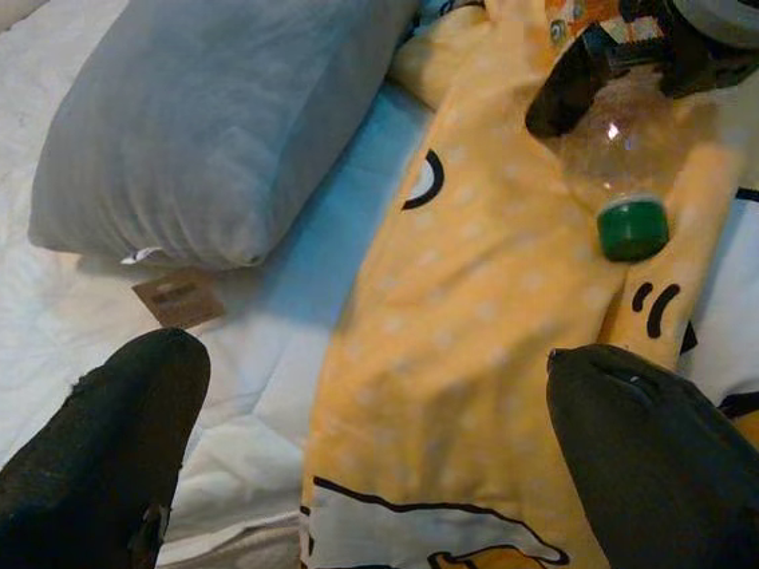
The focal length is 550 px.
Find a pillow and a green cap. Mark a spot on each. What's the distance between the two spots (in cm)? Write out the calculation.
Pillow: at (206, 117), depth ≈ 28.2 cm
Green cap: at (632, 224), depth ≈ 24.9 cm
Offset in the image plane ≈ 21.0 cm
Depth offset = 28.2 − 24.9 = 3.3 cm
Distance = √(offset in the image plane² + depth offset²) = √(21.0² + 3.3²) = 21.3 cm
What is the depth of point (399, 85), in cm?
43.4
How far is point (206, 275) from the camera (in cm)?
33.7
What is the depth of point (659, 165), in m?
0.258
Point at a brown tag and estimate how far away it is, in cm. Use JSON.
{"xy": [180, 297], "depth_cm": 35.0}
